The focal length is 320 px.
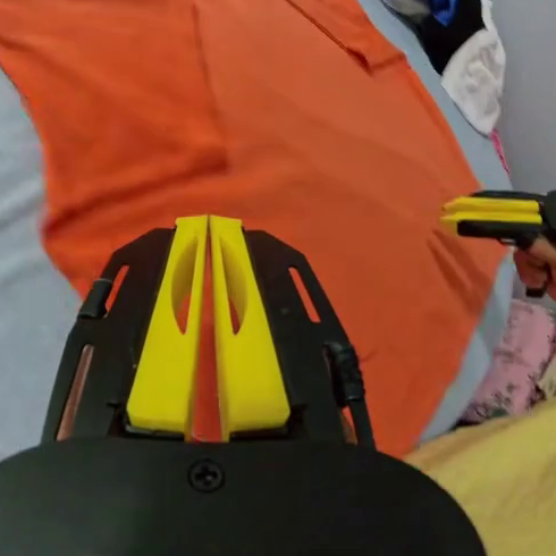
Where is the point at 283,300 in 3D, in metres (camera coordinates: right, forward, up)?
(0.002, 0.093, -0.006)

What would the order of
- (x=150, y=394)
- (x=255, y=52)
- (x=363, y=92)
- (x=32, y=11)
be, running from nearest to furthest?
(x=150, y=394) < (x=32, y=11) < (x=255, y=52) < (x=363, y=92)

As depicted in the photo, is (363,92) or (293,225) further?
(363,92)

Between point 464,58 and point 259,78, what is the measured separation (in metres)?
0.611

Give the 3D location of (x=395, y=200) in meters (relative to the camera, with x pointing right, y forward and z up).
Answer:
(0.164, 0.423, 0.100)

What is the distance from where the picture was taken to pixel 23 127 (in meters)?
0.189

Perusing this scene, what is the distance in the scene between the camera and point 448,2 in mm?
513

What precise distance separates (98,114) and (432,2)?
2.531 ft

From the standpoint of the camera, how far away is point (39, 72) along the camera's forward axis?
0.622 feet

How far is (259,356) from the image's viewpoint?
0.079 metres

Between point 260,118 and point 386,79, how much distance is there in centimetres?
31.4

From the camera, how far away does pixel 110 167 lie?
225 mm

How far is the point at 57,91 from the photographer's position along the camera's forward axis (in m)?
0.199

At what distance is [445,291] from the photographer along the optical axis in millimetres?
469

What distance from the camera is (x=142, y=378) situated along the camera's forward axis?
6.7 centimetres

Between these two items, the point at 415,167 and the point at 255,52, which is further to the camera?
the point at 415,167

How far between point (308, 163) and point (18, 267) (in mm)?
302

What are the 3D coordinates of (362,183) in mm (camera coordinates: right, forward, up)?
(109, 389, 115)

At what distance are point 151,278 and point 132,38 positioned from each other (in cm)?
30.5

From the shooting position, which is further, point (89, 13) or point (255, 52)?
point (255, 52)

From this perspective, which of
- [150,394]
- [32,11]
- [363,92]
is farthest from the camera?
[363,92]

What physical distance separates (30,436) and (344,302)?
31.8 centimetres

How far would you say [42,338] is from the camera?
0.193 m
